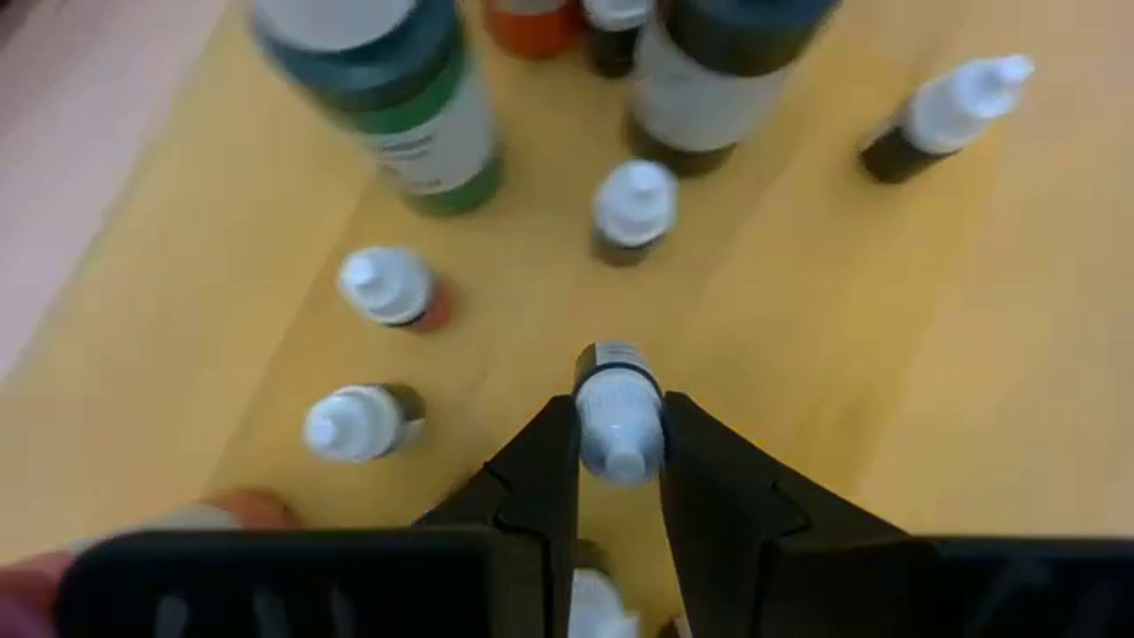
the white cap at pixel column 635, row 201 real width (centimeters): 1.9
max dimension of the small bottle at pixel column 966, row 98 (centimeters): 4.6
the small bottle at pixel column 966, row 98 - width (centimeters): 1.7
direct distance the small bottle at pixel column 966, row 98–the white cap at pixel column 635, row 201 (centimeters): 7.8
